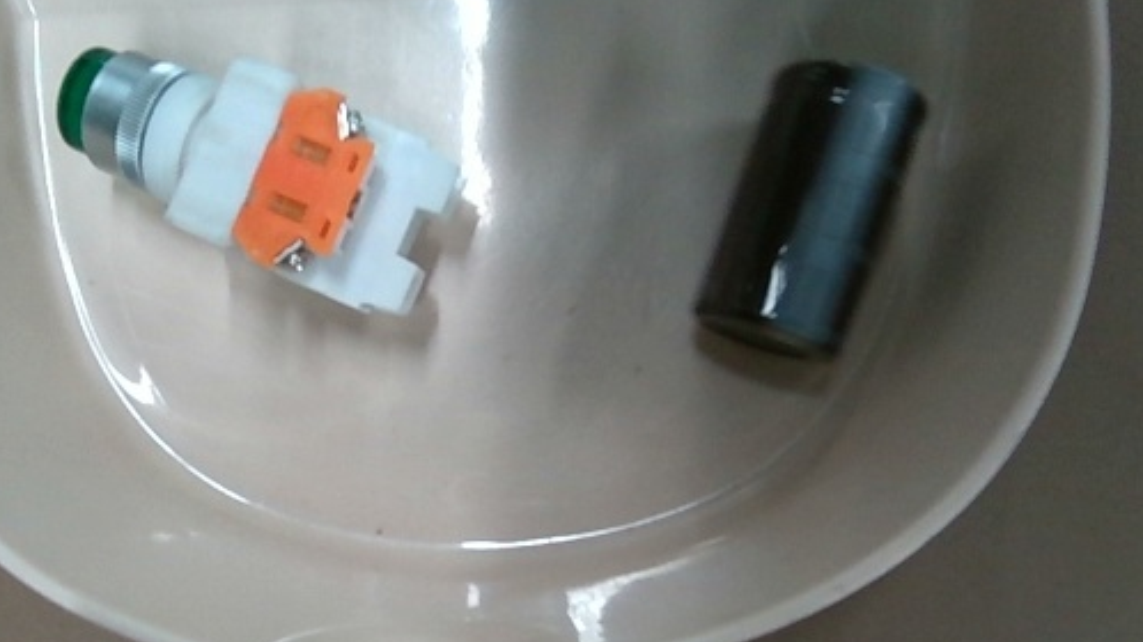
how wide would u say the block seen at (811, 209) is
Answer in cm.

3.1

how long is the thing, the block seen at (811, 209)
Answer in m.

0.058

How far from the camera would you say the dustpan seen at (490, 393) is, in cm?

20.0

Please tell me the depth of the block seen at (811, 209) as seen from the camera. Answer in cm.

17.5

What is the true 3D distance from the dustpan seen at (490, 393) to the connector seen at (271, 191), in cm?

6.3

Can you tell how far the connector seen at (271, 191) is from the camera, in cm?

18.1

